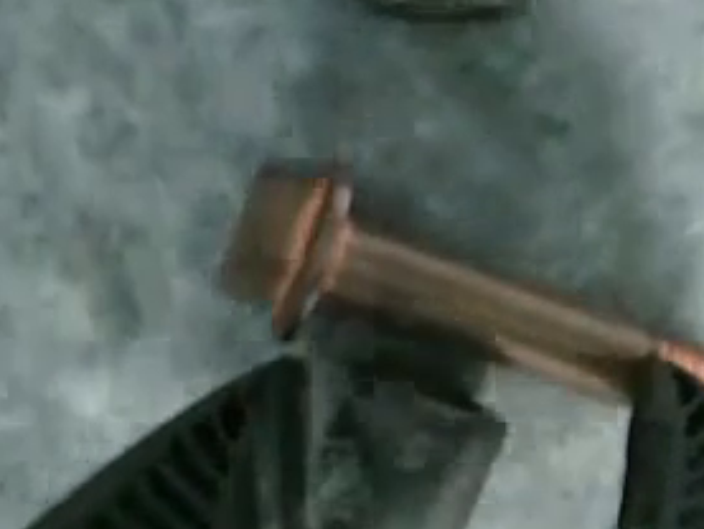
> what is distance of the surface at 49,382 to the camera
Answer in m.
Approximately 0.126 metres.
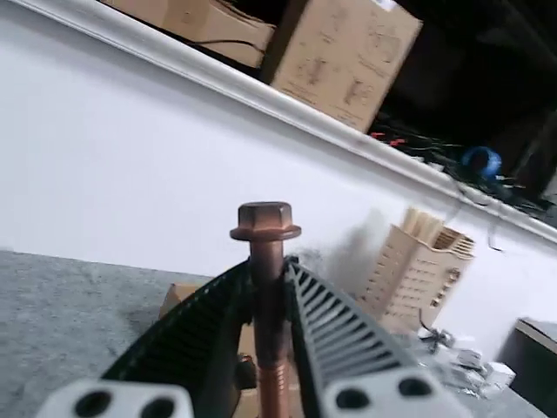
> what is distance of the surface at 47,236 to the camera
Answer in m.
Approximately 0.536 metres.
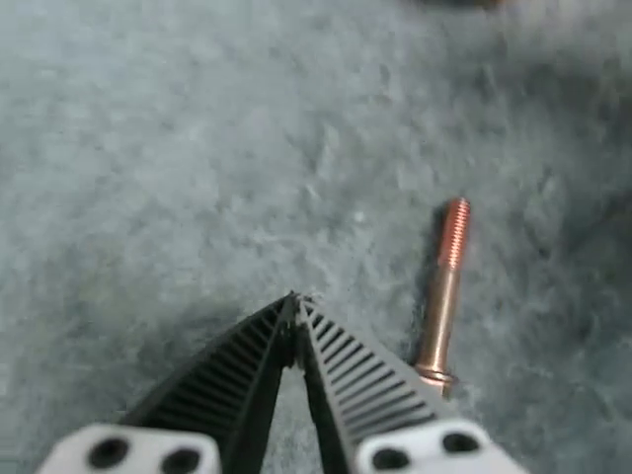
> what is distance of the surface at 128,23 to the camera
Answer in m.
Approximately 0.232 metres.
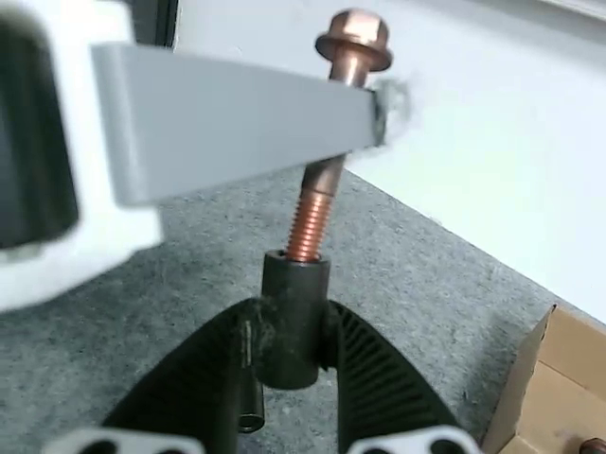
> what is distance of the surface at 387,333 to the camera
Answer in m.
Approximately 0.318 metres.
